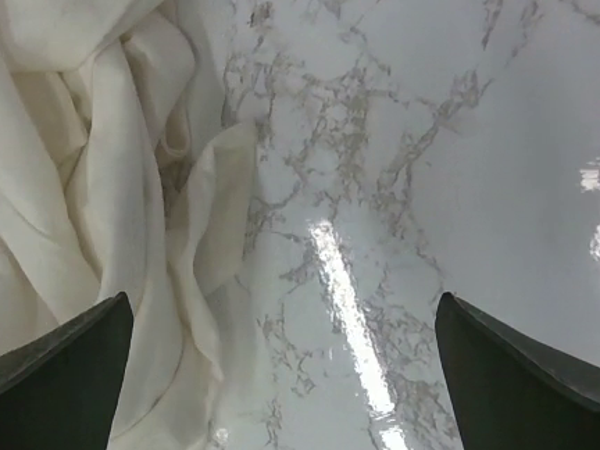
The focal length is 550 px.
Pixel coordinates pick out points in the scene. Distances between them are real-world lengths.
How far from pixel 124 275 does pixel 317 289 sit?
85 millimetres

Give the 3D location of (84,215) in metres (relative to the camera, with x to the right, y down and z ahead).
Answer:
(-0.087, -0.004, 0.217)

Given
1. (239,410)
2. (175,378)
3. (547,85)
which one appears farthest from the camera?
(239,410)

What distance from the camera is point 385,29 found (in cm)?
22.4

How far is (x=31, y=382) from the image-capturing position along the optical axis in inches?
3.56

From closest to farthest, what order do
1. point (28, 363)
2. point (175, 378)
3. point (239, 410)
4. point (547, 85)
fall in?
point (28, 363) → point (547, 85) → point (175, 378) → point (239, 410)

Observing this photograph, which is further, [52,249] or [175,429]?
[175,429]

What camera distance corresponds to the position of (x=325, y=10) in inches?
9.17

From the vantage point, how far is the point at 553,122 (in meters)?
0.204

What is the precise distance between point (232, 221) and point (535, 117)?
13.6cm

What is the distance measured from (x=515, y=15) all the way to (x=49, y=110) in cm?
18.6

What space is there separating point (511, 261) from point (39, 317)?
0.652ft

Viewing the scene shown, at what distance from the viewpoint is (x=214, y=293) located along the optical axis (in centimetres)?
26.8

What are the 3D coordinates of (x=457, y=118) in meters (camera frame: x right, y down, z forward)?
(0.062, -0.042, 0.217)

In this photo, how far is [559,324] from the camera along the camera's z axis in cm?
21.0

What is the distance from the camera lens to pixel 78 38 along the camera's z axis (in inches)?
8.36

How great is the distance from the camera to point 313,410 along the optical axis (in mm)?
254

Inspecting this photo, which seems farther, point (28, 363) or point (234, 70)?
point (234, 70)

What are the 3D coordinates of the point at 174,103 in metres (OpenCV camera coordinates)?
(-0.058, -0.056, 0.249)

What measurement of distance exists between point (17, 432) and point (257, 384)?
0.186m

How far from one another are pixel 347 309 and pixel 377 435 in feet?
0.193

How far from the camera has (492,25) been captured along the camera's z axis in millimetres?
209

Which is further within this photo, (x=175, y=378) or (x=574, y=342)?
(x=175, y=378)
